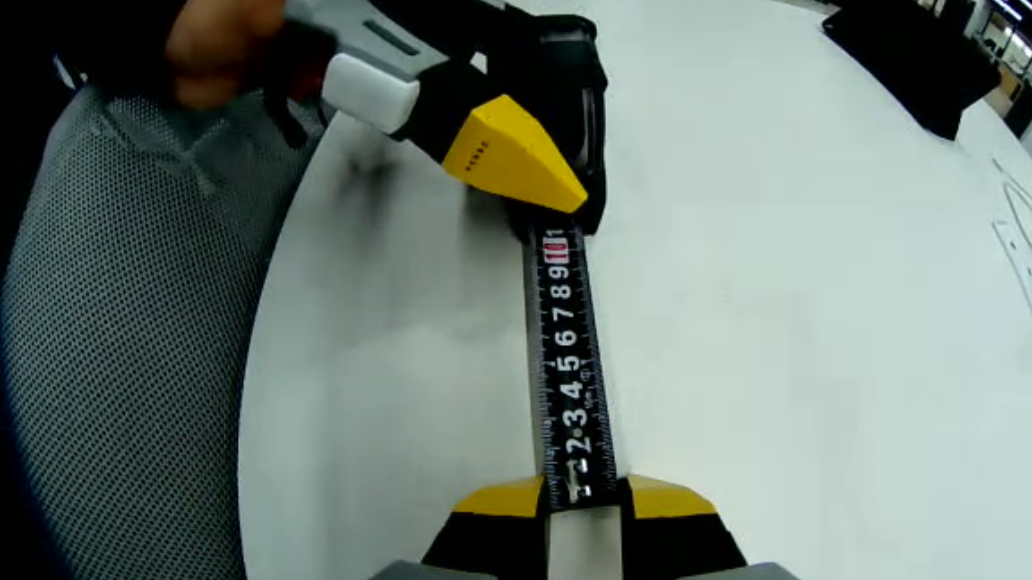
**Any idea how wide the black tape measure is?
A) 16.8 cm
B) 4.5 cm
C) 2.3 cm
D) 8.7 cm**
C

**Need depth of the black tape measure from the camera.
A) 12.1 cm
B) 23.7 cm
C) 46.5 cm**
A

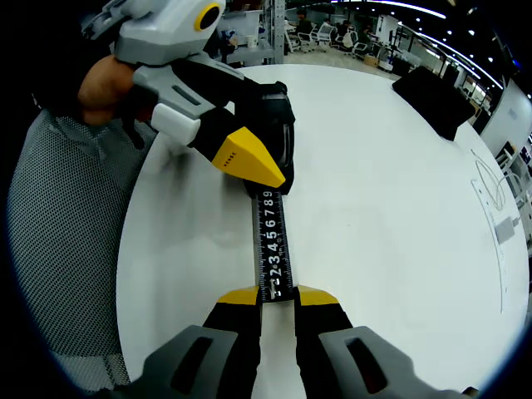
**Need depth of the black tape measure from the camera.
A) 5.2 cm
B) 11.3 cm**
B

